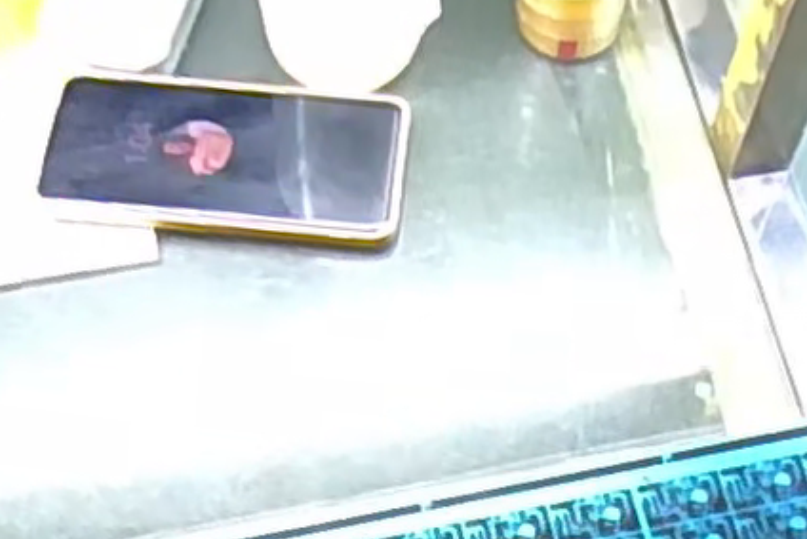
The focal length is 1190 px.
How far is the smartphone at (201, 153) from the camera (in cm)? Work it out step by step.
Edge pixels: (47, 141), (405, 176)
True size across the line of sight ≈ 16.3 cm
Size in pixels = √((405 - 47)² + (176 - 141)²) = 360 px
Depth = focal length × true size / size in pixels = 1190 × 16.3 / 360 = 53.9 cm
